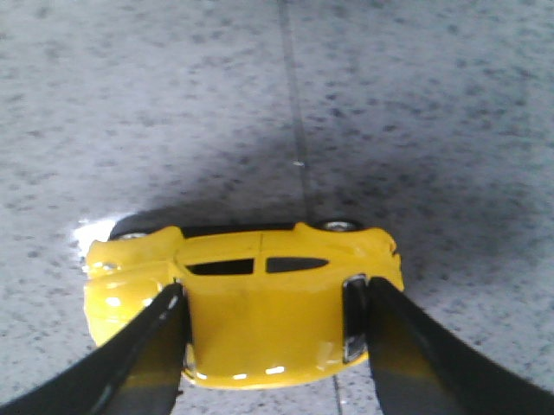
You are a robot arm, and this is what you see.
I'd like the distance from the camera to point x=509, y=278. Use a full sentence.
The range from the camera to point x=509, y=278 is 15.5 cm.
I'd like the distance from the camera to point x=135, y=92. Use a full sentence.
The range from the camera to point x=135, y=92 is 14.1 cm.
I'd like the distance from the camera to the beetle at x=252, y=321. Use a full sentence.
The range from the camera to the beetle at x=252, y=321 is 10.9 cm.
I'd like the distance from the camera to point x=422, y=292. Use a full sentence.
The range from the camera to point x=422, y=292 is 15.6 cm.
